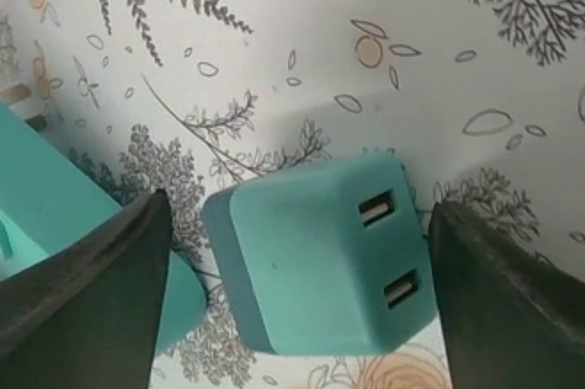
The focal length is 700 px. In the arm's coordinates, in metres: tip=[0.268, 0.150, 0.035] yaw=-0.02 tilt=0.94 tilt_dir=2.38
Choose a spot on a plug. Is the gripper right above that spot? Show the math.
Plug: at (322, 279)
Spot straight below the gripper: (299, 214)
Offset right in the picture: about 0.009 m
Offset up in the picture: about -0.011 m
Picture right, in the arm's axes = (cos(yaw), sin(yaw)) = (cos(-0.02), sin(-0.02)) = (1.000, -0.020)
Picture up, in the arm's axes = (-sin(yaw), cos(yaw)) = (0.020, 1.000)
Move = offset right * picture right + offset up * picture up = 0.009 * (1.000, -0.020) + (-0.011) * (0.020, 1.000) = (0.009, -0.011) m
Target = tip + move = (0.268, 0.150) + (0.009, -0.011) = (0.277, 0.139) m
Distance to move = sqrt(0.009^2 + (-0.011)^2) = 0.014 m
Lined up (within 0.02 m)? 0.014 < 0.02, so yes
